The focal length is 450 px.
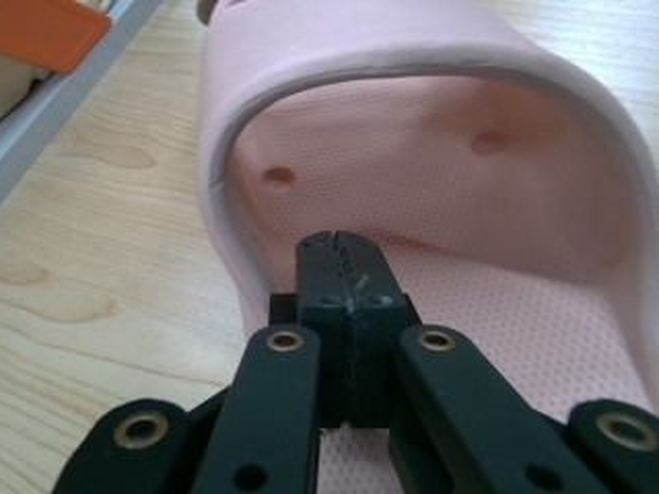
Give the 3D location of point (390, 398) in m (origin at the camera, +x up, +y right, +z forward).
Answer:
(-0.027, 0.010, 0.079)

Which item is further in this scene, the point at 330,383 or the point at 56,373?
the point at 56,373

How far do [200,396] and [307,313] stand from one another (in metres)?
0.07

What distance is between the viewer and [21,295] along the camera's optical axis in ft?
0.51

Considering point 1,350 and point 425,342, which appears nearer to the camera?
point 425,342

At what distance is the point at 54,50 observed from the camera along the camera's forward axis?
0.593ft

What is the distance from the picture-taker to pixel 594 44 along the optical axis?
17.9 cm

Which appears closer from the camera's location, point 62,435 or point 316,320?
point 316,320

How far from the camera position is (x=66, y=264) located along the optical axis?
159mm

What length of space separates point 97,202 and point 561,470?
0.17 meters

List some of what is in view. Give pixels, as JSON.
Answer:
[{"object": "loose pink slipper", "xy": [480, 196]}]

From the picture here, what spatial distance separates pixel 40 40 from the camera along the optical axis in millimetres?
174

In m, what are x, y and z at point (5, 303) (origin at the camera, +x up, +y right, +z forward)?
(-0.021, -0.118, 0.153)

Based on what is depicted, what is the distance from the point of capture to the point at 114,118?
0.19 meters

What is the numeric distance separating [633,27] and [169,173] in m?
0.19

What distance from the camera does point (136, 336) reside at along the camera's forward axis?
0.14 metres

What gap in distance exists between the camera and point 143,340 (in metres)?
0.14
